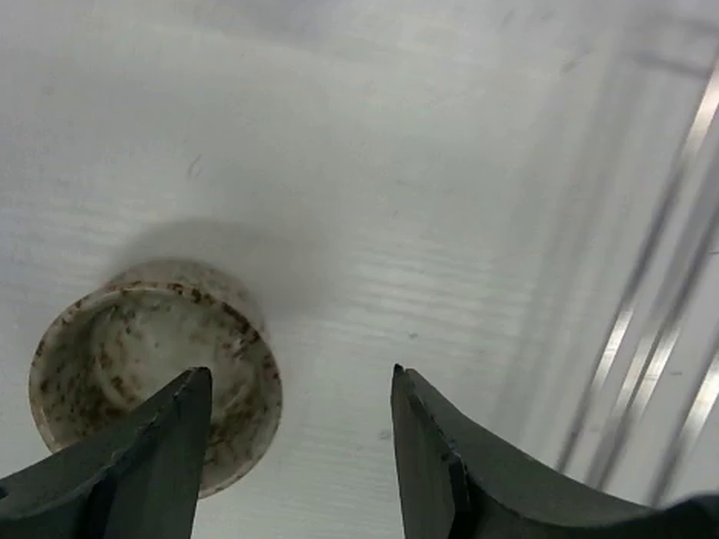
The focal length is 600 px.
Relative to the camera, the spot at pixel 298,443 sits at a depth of 22.2 centimetres.
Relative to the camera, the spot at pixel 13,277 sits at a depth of 19.0 centimetres.
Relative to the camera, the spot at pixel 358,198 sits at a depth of 19.8 centimetres.
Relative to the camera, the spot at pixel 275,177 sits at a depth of 19.3 centimetres.
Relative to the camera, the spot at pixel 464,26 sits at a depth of 18.8 centimetres.
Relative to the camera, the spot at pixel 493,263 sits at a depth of 21.1 centimetres.
